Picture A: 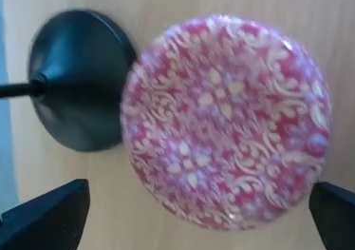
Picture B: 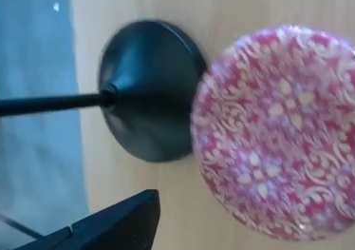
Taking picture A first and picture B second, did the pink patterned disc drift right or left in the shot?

right

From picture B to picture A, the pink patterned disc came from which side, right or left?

right

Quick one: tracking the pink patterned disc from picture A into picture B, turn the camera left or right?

right

